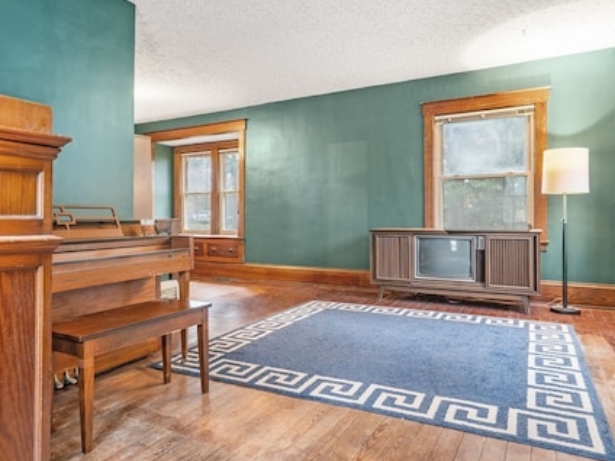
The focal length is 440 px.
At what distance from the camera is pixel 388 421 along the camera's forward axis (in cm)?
206

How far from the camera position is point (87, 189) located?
3.10m

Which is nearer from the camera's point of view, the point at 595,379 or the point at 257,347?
the point at 595,379

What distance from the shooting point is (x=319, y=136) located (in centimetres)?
627

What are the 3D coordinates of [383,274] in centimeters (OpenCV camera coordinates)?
(85, 50, 509)

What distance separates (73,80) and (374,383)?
2.83 metres

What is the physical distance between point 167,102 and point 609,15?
206 inches

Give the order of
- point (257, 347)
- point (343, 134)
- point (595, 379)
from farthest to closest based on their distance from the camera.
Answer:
point (343, 134) → point (257, 347) → point (595, 379)

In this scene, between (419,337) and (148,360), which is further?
(419,337)

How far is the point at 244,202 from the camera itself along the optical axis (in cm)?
695

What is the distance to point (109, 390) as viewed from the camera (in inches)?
91.3

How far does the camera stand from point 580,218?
485cm

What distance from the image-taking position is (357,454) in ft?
5.76

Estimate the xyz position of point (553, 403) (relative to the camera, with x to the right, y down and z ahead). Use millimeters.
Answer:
(1221, 867, 2307)

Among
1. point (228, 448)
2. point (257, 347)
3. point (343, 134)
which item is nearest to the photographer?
point (228, 448)

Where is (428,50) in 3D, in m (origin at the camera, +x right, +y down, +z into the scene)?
(1.22, -1.85, 4.61)

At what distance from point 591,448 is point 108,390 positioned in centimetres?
225

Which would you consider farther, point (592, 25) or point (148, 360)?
point (592, 25)

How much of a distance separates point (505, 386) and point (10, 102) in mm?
2628

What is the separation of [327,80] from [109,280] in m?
4.27

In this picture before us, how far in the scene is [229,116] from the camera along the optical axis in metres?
6.98

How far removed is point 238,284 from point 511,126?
398cm

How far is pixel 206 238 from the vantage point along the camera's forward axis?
7.35 metres
